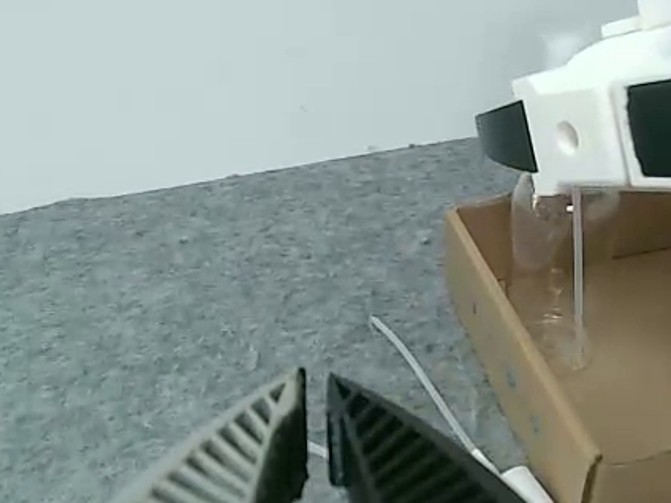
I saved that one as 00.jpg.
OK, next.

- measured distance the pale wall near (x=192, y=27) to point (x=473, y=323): 10.2 in
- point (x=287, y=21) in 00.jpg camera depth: 17.6 in
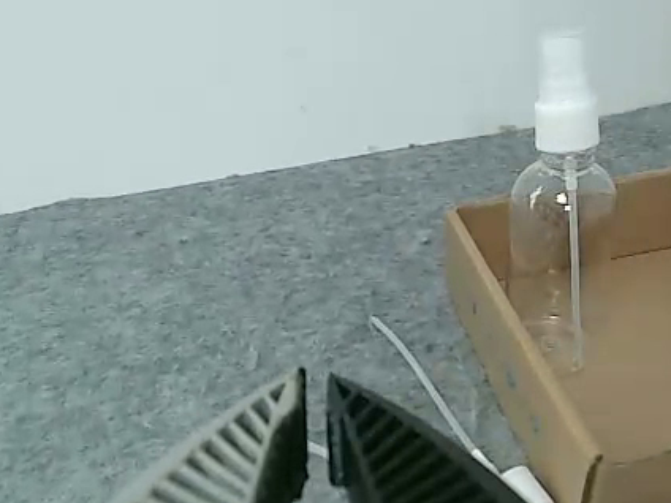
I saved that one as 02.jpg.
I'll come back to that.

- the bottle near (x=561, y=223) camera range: 11.4 in
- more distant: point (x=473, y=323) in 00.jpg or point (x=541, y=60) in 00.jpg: Point (x=541, y=60) in 00.jpg
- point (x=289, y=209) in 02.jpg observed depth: 17.3 in
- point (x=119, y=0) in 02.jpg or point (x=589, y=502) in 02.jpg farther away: Point (x=119, y=0) in 02.jpg
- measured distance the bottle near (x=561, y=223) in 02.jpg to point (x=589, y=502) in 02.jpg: 4.4 in
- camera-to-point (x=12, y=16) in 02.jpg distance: 17.2 in
